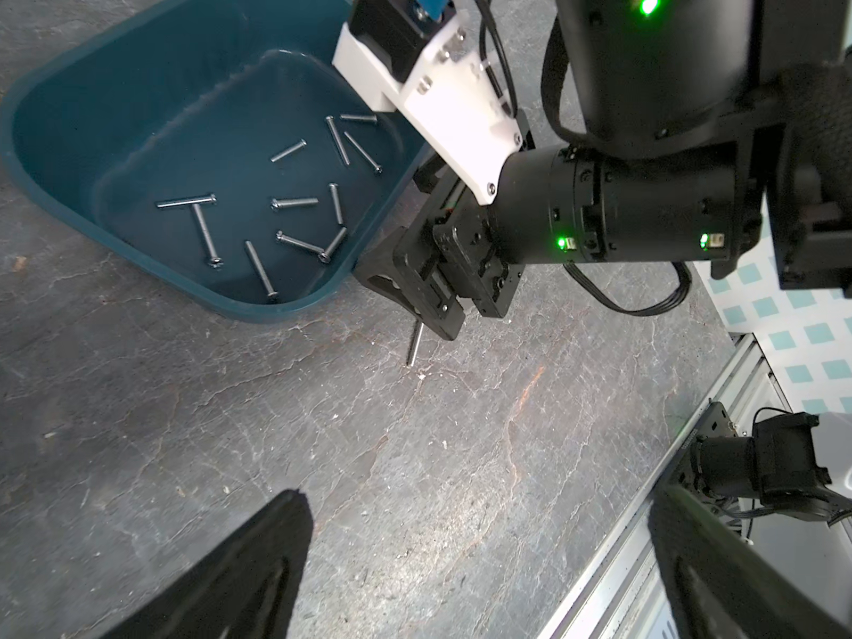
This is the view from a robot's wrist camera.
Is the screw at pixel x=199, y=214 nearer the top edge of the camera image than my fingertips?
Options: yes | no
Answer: yes
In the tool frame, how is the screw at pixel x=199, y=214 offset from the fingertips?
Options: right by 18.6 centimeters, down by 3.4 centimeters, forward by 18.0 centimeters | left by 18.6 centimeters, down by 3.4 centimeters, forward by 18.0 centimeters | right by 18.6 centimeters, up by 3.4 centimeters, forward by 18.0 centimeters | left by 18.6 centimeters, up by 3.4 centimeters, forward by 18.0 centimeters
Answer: left by 18.6 centimeters, up by 3.4 centimeters, forward by 18.0 centimeters
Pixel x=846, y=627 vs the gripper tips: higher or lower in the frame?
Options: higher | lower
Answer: lower
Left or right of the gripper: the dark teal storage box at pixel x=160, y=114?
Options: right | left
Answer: left
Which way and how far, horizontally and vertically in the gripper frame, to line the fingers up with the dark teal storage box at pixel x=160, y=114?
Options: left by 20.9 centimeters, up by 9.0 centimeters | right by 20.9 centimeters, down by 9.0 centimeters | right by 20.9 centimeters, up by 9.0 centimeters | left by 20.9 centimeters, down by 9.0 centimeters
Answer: left by 20.9 centimeters, up by 9.0 centimeters
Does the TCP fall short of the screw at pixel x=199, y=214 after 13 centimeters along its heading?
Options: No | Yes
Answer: Yes
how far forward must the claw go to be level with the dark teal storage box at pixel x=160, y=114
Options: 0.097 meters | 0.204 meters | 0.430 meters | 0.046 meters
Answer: 0.204 meters
